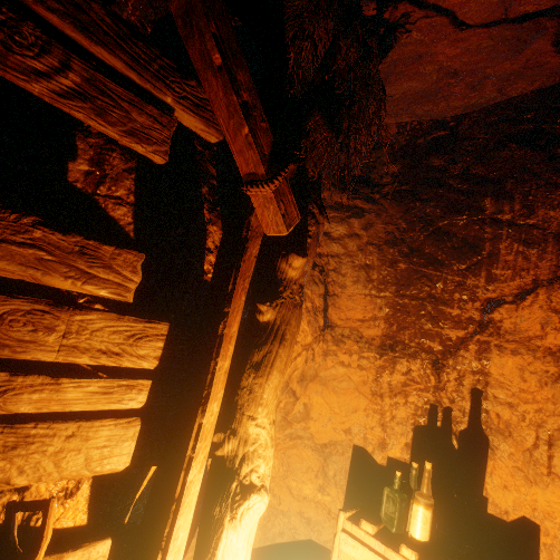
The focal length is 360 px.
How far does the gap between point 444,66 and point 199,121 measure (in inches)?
91.7

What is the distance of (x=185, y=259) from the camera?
212cm

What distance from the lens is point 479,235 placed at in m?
3.26

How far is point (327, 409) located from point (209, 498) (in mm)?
1694

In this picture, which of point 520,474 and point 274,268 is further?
point 520,474

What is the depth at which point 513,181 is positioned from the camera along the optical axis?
10.3 feet

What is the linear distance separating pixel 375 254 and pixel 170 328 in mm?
2377

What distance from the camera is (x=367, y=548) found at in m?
2.40

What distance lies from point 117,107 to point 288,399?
2.83 meters

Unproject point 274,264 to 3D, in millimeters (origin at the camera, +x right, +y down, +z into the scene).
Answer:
(-38, -103, 2232)

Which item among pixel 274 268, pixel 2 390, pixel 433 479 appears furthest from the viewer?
pixel 433 479

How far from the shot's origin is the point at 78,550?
161 centimetres

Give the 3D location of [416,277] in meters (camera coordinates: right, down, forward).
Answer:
(1.28, -0.04, 3.48)

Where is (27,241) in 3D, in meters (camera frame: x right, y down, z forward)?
(-0.97, -0.15, 1.30)

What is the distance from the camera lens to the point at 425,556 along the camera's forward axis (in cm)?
236

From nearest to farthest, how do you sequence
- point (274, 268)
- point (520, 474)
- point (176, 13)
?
point (176, 13), point (274, 268), point (520, 474)

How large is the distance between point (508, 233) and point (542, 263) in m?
0.37

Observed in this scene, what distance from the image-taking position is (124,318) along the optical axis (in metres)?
1.66

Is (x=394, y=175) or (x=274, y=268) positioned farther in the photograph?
(x=394, y=175)

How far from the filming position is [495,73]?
117 inches

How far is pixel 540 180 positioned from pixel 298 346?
2.42 m

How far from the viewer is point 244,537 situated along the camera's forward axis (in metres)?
2.05
